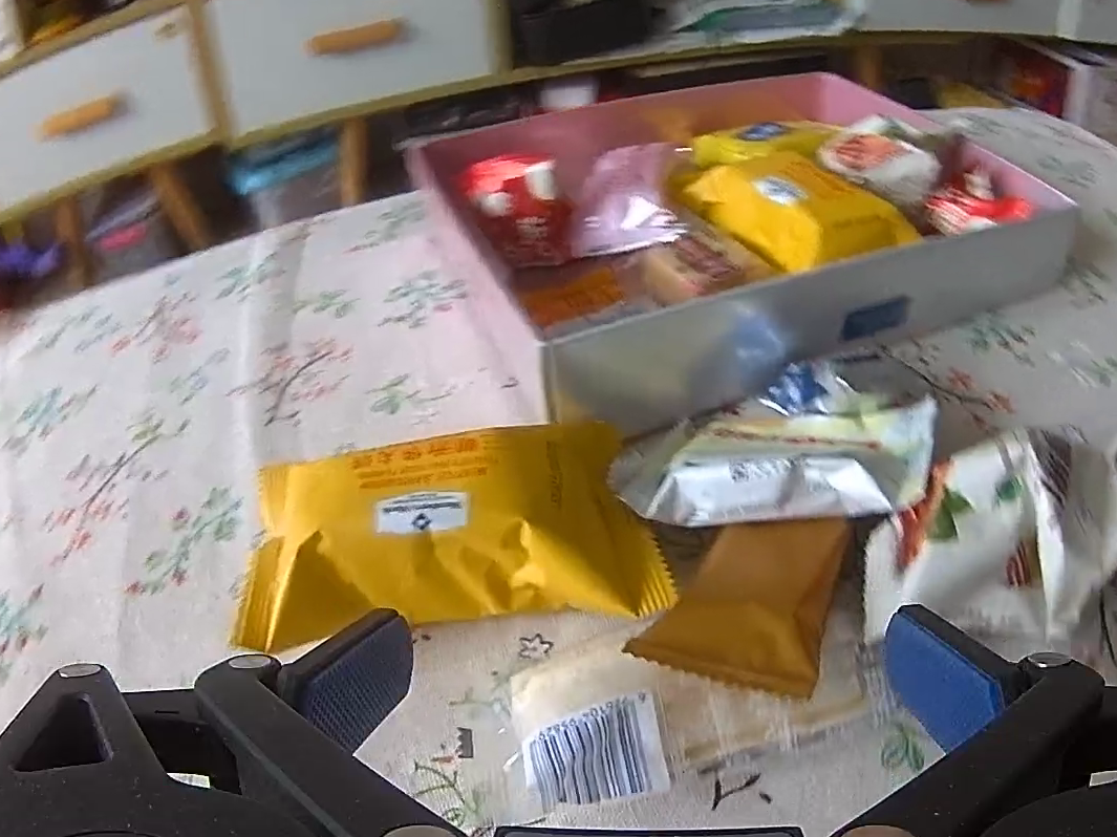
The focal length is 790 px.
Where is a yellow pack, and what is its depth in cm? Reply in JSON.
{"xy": [506, 519], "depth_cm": 19.0}
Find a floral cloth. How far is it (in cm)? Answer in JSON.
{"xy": [81, 515], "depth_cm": 24.3}
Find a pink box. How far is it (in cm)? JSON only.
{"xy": [640, 372], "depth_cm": 24.5}
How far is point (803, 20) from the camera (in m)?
1.045
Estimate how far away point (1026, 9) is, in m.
1.127
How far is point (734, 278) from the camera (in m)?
0.292
